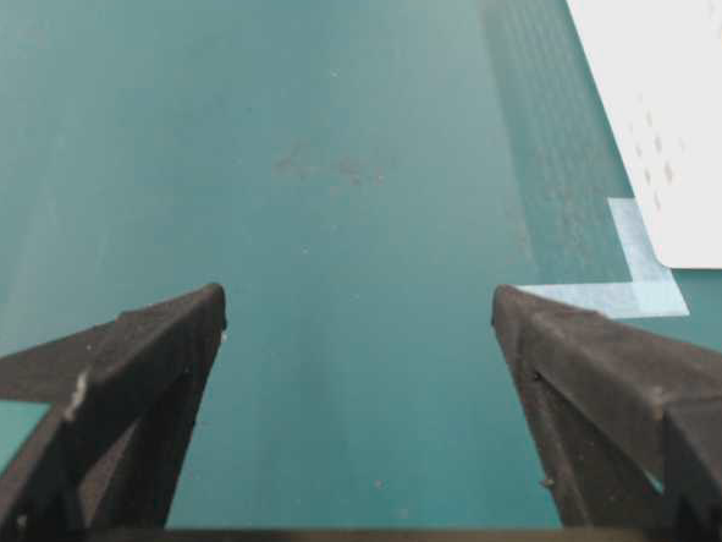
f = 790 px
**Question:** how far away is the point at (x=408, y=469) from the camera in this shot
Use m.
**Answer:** 0.274

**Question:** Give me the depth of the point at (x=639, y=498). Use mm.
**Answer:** 119

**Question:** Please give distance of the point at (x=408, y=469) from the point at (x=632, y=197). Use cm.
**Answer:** 17.5

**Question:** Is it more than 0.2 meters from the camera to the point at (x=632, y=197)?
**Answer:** Yep

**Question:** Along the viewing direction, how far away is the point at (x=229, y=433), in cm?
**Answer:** 27.7

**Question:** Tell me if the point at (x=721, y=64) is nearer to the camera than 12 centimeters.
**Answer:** Nope

